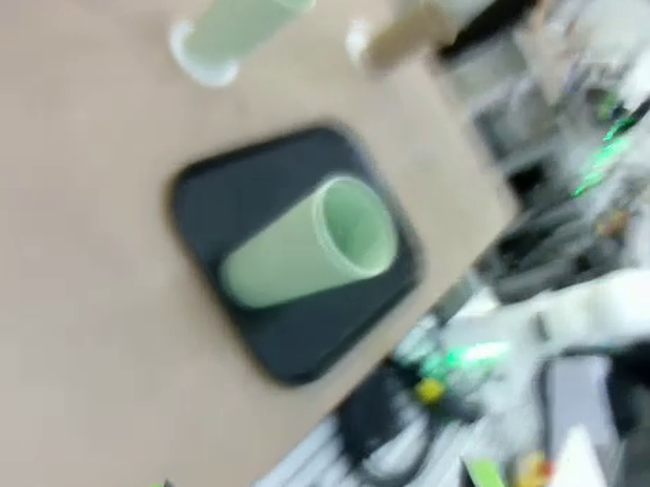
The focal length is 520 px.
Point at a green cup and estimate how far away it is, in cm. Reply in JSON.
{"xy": [301, 254], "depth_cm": 41.4}
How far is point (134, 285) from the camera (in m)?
0.46
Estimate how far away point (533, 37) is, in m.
1.84
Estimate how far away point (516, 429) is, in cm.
105.1
